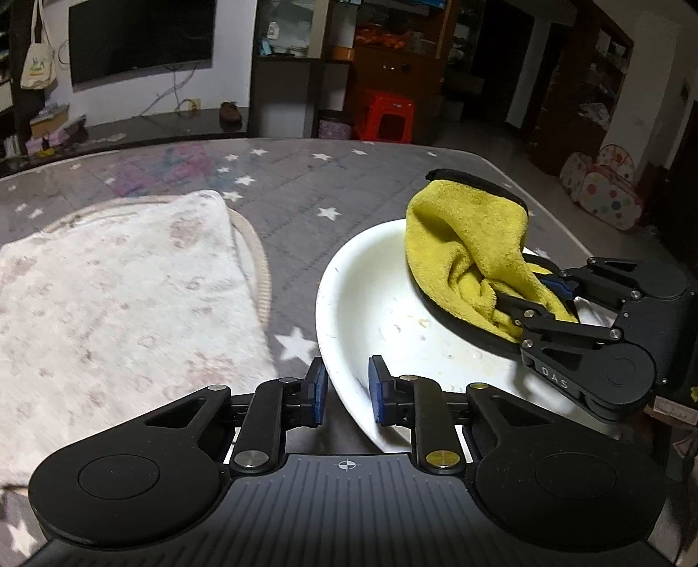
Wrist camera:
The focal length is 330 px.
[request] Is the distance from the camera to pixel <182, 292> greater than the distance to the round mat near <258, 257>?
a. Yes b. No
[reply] b
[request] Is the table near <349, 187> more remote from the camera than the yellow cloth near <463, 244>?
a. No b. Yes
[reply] b
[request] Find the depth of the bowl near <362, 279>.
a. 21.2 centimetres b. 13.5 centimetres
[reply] a
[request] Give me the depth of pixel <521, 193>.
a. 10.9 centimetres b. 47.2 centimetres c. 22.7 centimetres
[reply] b
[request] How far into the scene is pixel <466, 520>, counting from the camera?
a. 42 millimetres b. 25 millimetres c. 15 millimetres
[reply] a
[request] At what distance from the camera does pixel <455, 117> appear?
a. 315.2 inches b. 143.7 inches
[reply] b
